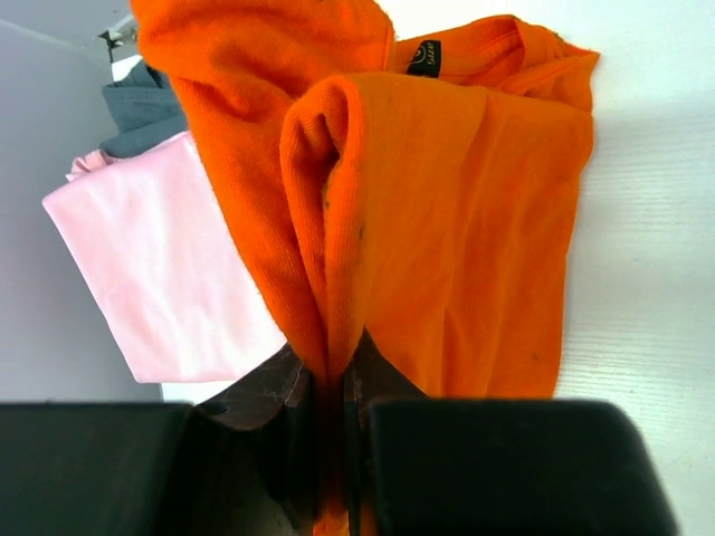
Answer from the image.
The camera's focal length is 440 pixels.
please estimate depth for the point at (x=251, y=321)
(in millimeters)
316 mm
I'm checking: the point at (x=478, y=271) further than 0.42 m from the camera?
no
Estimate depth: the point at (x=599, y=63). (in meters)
0.229 m
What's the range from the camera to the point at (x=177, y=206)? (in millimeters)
330 mm
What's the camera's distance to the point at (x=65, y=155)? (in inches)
17.3 in
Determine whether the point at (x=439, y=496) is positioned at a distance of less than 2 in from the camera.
yes
